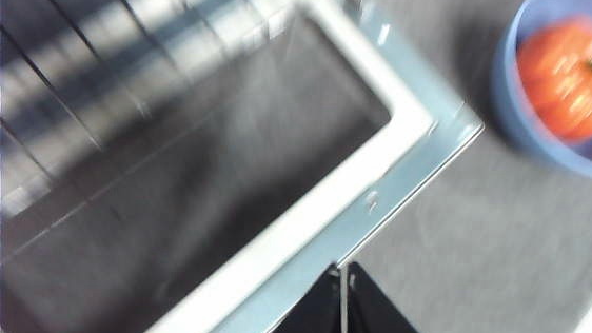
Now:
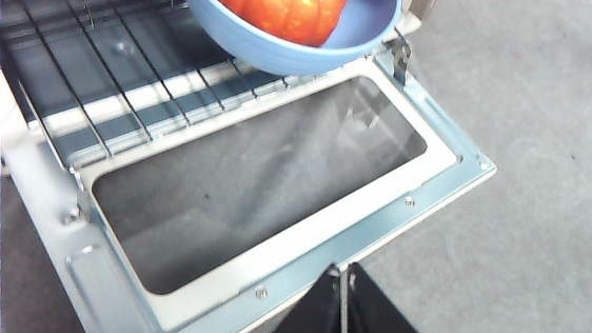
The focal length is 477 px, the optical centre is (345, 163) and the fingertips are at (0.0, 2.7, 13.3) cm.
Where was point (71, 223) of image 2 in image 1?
out of view
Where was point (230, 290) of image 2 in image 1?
out of view
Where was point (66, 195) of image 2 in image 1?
out of view
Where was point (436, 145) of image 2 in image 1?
[408, 105]
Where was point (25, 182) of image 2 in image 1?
out of view
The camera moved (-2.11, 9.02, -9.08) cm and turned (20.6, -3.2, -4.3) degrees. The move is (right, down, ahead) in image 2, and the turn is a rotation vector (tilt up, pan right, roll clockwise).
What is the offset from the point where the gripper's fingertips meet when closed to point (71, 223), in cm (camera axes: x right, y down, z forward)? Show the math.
Match in image 1: out of view, so can't triangulate
Depth ~ 27.3 cm
Right of the camera ~ -15.5 cm
Down from the camera ~ 3.5 cm
From the fingertips = (right, down, depth) - fingertips = (-15.5, 3.5, 27.3) - (0.0, 2.7, 13.3) = (-15.5, 0.8, 14.0) cm
If I closed now, would that point be between the fingertips? no
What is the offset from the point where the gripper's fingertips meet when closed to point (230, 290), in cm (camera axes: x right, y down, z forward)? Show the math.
Match in image 1: out of view, so can't triangulate
Depth ~ 27.3 cm
Right of the camera = (x - centre x) * depth / focal length = (230 - 345) * 27.3 / 477 = -6.6 cm
Down from the camera = (y - centre y) * depth / focal length = (290 - 163) * 27.3 / 477 = 7.3 cm
From the fingertips = (right, down, depth) - fingertips = (-6.6, 7.3, 27.3) - (0.0, 2.7, 13.3) = (-6.6, 4.6, 14.0) cm
If I closed now, would that point be between the fingertips? no
